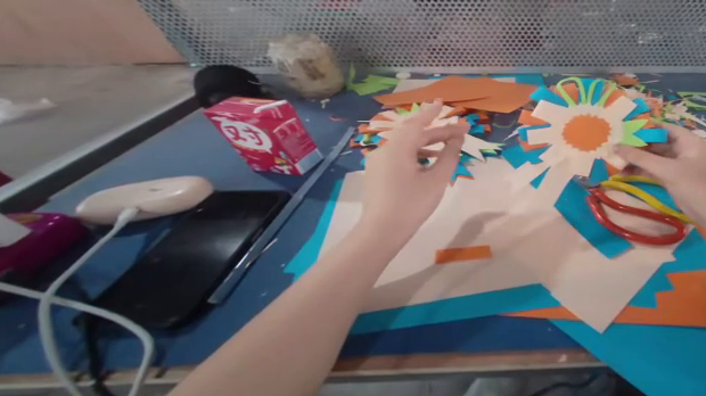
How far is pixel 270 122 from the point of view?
42.6cm

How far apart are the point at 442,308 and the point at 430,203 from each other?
0.104m

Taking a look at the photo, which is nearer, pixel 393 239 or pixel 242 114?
pixel 393 239

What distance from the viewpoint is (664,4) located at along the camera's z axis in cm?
54.7

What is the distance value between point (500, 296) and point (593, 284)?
0.245ft

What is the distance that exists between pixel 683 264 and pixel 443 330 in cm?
20.4

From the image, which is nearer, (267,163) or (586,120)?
(586,120)

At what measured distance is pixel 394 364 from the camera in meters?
0.285

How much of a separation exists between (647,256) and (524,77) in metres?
0.473

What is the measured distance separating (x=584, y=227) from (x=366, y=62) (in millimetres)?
592

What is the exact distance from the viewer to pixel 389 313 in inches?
12.03

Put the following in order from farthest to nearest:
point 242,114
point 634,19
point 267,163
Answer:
point 634,19, point 267,163, point 242,114

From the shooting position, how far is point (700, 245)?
238 mm

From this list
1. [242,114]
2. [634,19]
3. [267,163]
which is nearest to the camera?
[242,114]

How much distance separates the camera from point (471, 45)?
66.3cm

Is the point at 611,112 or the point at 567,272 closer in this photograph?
the point at 611,112

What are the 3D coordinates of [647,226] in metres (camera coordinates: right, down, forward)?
(0.252, 0.046, 0.268)

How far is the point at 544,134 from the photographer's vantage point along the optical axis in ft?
0.874

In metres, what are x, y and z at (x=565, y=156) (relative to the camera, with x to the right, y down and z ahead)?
(0.164, -0.040, 0.264)

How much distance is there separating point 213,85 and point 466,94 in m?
0.362

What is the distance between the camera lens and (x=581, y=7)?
618mm

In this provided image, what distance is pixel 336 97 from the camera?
64.5 centimetres

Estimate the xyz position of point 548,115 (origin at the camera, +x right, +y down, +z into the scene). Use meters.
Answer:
(0.148, -0.086, 0.259)
